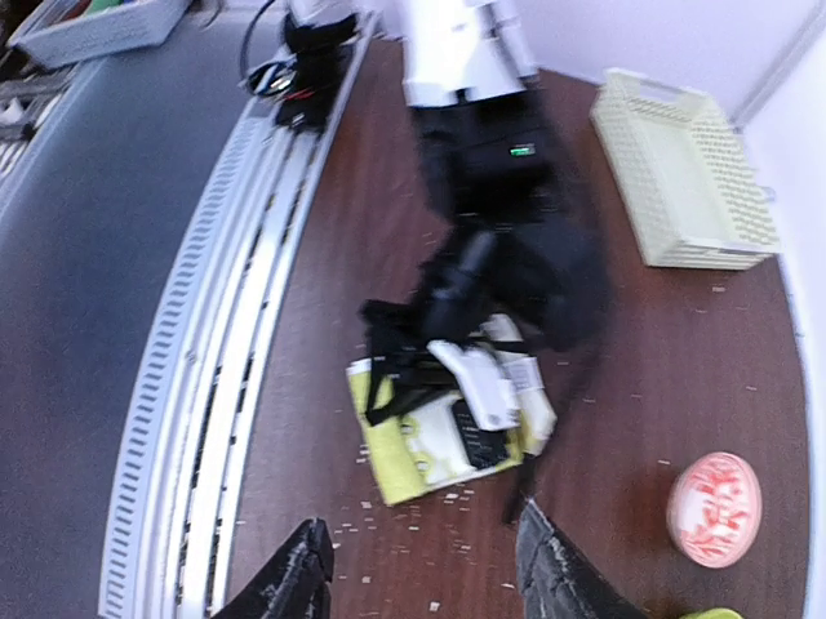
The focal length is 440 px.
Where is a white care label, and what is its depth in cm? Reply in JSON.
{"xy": [523, 370], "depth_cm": 39.8}
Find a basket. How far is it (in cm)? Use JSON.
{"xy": [695, 203], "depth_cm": 53.1}
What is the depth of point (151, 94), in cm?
51.3
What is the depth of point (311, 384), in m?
0.39
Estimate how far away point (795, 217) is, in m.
0.53
